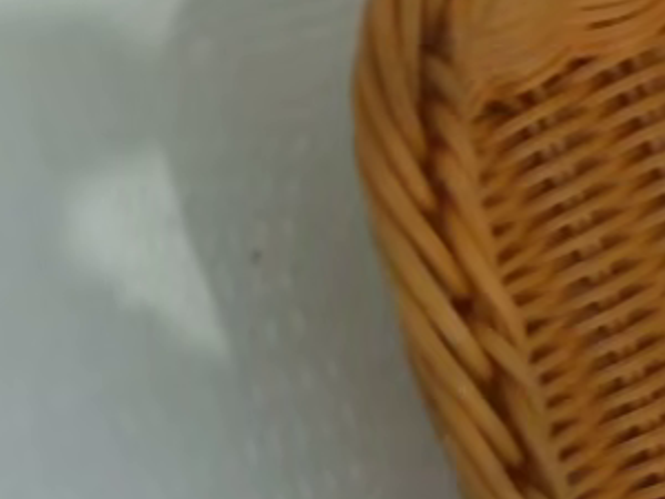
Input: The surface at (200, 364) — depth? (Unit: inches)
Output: 10.3 in.
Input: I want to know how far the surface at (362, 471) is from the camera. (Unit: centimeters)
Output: 27.2 cm.
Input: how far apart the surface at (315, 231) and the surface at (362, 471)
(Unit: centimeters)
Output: 4.9 cm.
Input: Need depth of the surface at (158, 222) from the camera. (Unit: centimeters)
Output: 25.7 cm.
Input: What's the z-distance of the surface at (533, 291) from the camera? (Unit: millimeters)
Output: 266 mm.
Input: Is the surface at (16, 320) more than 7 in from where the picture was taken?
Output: Yes.
